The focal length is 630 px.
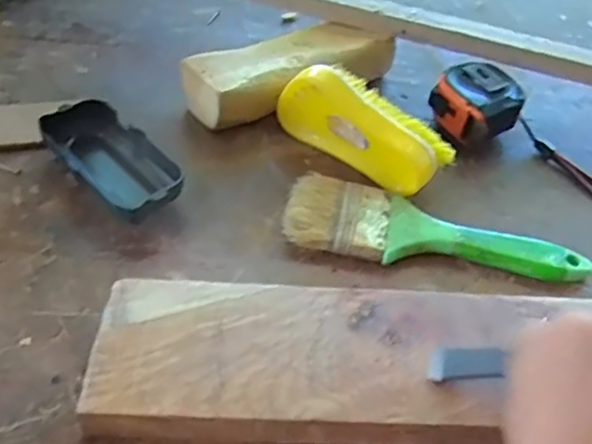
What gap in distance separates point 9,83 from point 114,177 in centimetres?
14.0

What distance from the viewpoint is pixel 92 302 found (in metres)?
0.364

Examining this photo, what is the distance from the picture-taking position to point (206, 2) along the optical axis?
58.9 centimetres

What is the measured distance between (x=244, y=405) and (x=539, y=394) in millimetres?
134

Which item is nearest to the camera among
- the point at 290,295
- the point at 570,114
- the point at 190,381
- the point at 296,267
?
the point at 190,381

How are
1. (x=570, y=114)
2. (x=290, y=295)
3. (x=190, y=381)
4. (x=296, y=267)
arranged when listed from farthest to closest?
(x=570, y=114), (x=296, y=267), (x=290, y=295), (x=190, y=381)

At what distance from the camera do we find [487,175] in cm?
46.9

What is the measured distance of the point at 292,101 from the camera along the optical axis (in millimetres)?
452

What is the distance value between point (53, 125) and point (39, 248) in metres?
0.093

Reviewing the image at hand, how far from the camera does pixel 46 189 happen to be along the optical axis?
41.6 cm

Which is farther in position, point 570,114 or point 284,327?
point 570,114

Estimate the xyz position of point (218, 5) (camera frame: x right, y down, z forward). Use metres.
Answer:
(-0.072, -0.201, 0.587)

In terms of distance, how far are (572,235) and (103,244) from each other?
1.038 ft

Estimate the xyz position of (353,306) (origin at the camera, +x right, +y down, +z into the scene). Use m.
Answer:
(0.032, 0.046, 0.347)

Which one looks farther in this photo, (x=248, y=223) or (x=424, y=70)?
(x=424, y=70)

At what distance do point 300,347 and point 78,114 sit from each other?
9.21 inches

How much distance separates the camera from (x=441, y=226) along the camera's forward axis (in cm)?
41.3

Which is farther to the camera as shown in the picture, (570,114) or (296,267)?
(570,114)

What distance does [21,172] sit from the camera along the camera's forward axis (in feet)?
1.398

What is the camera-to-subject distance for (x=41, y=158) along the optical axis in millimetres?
434

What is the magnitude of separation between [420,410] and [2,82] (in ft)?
1.290

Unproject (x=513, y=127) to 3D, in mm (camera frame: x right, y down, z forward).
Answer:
(168, -73, 490)

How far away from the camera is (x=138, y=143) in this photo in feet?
1.428
